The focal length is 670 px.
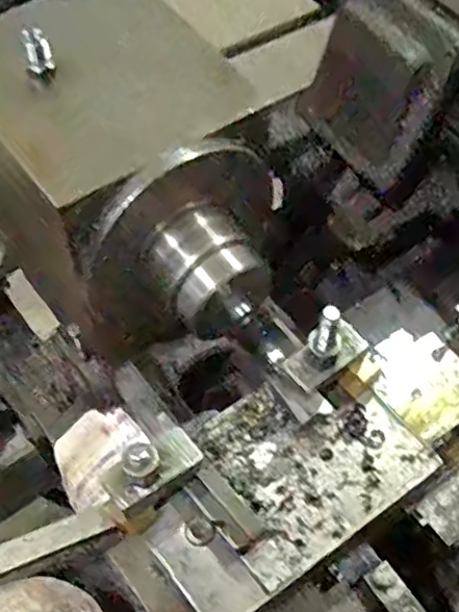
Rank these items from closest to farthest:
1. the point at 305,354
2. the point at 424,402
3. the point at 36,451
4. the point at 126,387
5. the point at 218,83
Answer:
1. the point at 305,354
2. the point at 424,402
3. the point at 126,387
4. the point at 218,83
5. the point at 36,451

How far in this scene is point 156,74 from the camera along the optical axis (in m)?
0.565

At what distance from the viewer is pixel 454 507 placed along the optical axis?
0.445m

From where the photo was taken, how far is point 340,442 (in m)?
0.414

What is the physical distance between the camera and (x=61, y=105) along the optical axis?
54.9 cm

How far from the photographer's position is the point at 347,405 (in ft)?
1.403

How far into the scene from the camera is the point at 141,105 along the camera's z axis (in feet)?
1.889

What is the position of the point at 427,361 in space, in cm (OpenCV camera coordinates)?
(14.6, 4.2, 49.6)

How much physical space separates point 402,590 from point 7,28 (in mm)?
453

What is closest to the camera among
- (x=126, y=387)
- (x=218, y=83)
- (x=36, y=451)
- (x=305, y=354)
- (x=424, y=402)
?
(x=305, y=354)

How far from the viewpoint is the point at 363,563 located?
424 mm

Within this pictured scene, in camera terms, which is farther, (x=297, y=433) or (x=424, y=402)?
(x=424, y=402)

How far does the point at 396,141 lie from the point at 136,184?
0.924 ft

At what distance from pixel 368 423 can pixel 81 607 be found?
211 mm

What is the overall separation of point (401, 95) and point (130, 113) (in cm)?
22.1

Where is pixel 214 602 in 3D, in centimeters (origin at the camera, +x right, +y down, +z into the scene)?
(-0.8, 16.7, 35.6)

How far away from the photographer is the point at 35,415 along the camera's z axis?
67.3 centimetres

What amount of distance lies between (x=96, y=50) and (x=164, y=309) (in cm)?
21.0

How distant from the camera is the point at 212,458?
40.5 centimetres

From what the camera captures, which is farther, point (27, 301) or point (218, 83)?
point (27, 301)

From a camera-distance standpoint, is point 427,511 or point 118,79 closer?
point 427,511

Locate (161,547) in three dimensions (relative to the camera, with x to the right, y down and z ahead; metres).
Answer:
(-0.040, 0.141, 0.374)

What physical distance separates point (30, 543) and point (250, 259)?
22.7cm
